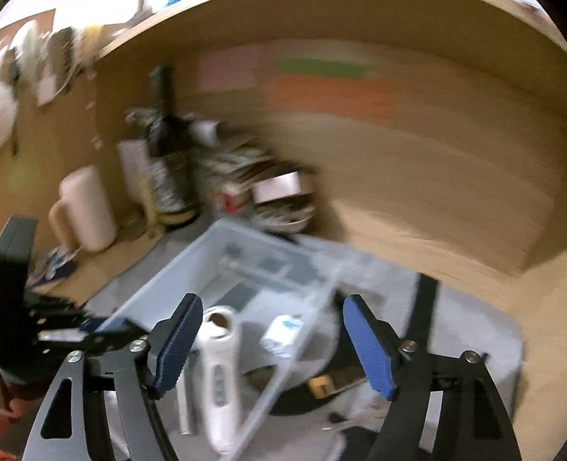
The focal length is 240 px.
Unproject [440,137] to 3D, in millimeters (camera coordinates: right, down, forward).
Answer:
(230, -137, 267)

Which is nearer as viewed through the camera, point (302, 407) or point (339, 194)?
point (302, 407)

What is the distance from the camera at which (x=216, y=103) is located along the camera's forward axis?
428 millimetres

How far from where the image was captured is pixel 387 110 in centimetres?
29.2

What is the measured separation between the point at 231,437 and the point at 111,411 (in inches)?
5.32

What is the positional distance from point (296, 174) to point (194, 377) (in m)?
0.310

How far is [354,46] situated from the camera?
25.9 centimetres

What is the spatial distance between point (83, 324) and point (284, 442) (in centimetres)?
21.4

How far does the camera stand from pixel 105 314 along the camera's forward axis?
9.40 inches

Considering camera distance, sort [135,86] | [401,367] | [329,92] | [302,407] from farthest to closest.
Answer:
[135,86] → [329,92] → [302,407] → [401,367]

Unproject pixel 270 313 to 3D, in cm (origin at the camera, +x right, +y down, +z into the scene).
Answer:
(-1.5, 10.1, 27.6)

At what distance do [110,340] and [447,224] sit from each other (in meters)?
0.465

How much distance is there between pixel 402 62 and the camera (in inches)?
9.42

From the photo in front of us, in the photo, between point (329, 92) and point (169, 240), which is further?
point (169, 240)

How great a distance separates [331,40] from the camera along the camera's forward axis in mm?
268

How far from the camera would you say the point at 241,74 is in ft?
1.208

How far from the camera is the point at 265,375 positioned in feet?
0.680

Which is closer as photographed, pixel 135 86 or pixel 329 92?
pixel 329 92

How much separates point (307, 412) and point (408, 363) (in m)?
0.176

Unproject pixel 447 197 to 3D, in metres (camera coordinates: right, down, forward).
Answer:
(0.257, -0.054, 0.302)

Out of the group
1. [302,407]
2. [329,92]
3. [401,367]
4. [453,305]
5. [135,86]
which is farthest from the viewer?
[135,86]

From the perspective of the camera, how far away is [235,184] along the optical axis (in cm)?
36.8

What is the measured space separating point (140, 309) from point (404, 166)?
395mm
